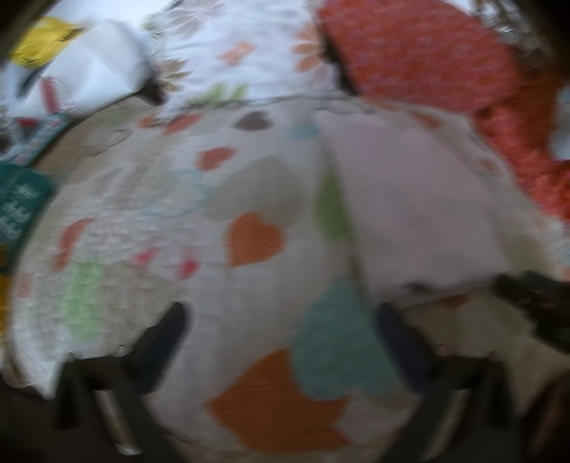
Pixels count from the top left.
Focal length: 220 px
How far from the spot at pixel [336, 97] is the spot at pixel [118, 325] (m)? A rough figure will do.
0.54 metres
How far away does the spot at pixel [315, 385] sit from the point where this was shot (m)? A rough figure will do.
0.12 metres
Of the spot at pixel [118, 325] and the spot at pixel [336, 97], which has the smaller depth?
the spot at pixel [118, 325]
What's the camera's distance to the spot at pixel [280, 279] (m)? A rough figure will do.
0.17 metres
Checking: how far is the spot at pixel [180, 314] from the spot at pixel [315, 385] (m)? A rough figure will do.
0.10 metres
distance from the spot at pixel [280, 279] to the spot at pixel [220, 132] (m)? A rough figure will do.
0.30 metres
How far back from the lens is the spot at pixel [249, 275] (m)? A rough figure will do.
0.18 metres
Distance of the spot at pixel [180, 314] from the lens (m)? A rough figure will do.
0.10 metres
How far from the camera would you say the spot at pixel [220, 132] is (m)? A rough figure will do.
0.34 metres
